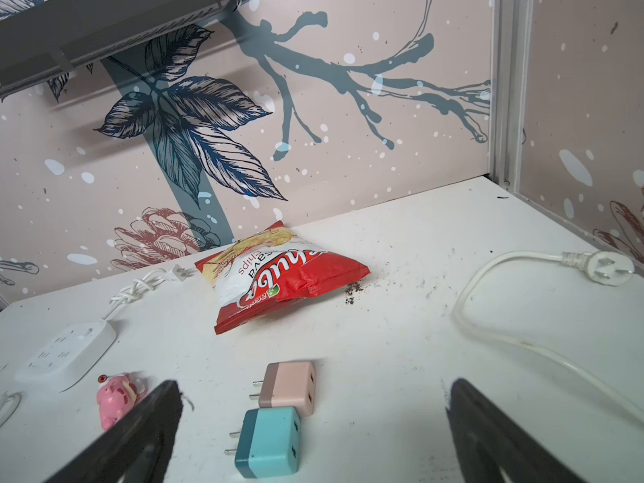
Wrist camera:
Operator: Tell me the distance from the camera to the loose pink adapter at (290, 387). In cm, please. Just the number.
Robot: 24.8
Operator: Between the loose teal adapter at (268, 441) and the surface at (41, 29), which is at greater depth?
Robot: surface at (41, 29)
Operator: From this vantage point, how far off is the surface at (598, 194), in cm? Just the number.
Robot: 36.7
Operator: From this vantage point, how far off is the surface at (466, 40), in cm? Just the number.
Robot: 45.2
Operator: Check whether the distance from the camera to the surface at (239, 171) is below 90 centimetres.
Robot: Yes.
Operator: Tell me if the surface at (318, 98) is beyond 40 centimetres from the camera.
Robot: Yes.
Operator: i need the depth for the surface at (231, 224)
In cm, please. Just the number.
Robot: 59.9
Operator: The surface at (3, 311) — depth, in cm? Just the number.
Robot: 61.5
